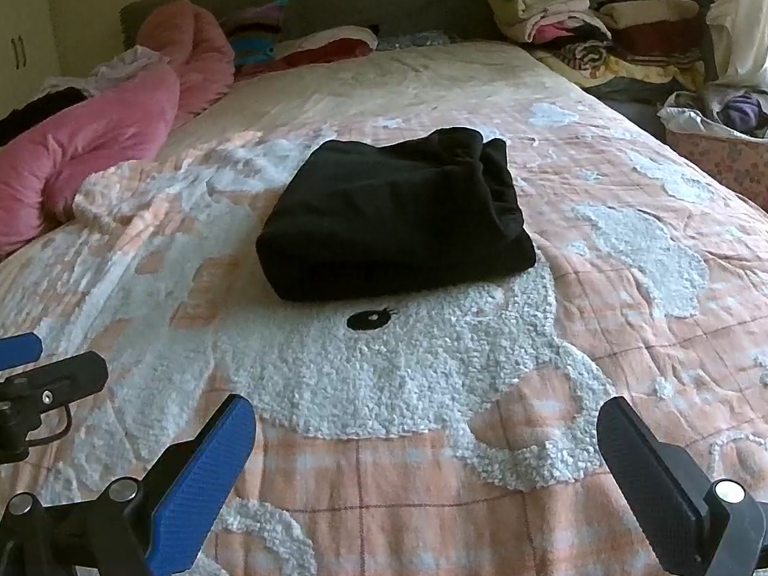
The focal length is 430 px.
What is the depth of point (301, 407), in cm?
23.1
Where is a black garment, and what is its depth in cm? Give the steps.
Position in the image: (416, 215)
Opposite edges: (263, 229), (517, 200)
Size in pixels = √((517 − 263)² + (229 − 200)²) = 256 px
Actual size ≈ 19.2 cm
Distance from the camera = focal length × actual size ÷ size in pixels = 430 × 19.2 ÷ 256 = 32.2 cm
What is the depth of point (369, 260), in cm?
28.9
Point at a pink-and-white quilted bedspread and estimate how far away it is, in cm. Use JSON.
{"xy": [423, 532], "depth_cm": 17.5}
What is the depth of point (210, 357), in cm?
26.6
